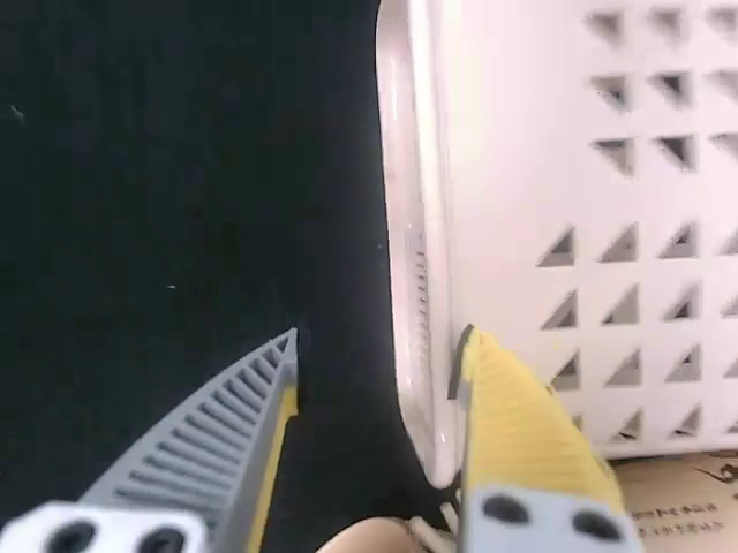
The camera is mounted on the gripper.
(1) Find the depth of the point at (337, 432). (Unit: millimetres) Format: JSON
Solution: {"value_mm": 197}
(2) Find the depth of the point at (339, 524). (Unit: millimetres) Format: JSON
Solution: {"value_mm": 198}
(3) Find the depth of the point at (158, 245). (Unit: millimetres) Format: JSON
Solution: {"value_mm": 191}
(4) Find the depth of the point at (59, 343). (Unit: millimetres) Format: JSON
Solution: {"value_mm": 189}
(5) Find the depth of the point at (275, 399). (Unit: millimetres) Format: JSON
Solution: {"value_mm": 108}
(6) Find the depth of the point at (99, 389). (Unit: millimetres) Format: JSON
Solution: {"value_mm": 191}
